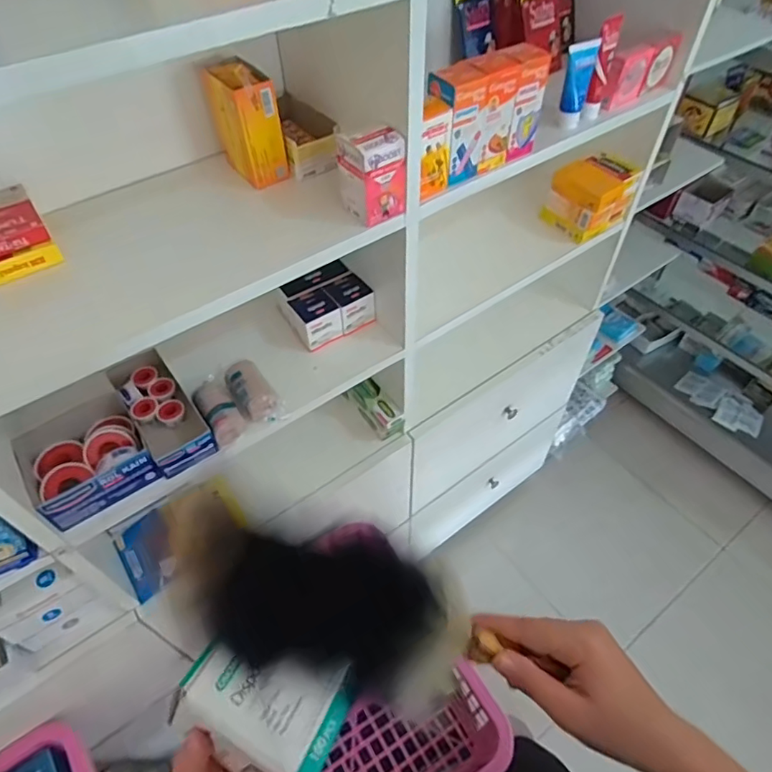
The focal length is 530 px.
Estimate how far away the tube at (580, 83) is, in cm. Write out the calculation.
Edge pixels: (586, 40), (569, 129)
Physical size ≈ 11.5 cm
Apparent size = √((586 − 569)² + (129 − 40)²) = 91 px
Distance = focal length × physical size ÷ apparent size = 530 × 11.5 ÷ 91 = 67.0 cm
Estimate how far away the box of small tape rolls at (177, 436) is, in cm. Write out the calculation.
Edge pixels: (132, 358), (193, 465)
Physical size ≈ 15.6 cm
Apparent size = √((193 − 132)² + (465 − 358)²) = 123 px
Distance = focal length × physical size ÷ apparent size = 530 × 15.6 ÷ 123 = 67.2 cm
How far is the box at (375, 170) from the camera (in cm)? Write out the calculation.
Edge pixels: (372, 128), (372, 226)
Physical size ≈ 10.3 cm
Apparent size = 226 − 128 = 98 px
Distance = focal length × physical size ÷ apparent size = 530 × 10.3 ÷ 98 = 55.7 cm
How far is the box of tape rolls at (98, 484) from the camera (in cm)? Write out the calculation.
Edge pixels: (28, 490), (137, 430)
Physical size ≈ 14.4 cm
Apparent size = √((137 − 28)² + (490 − 430)²) = 124 px
Distance = focal length × physical size ÷ apparent size = 530 × 14.4 ÷ 124 = 61.5 cm
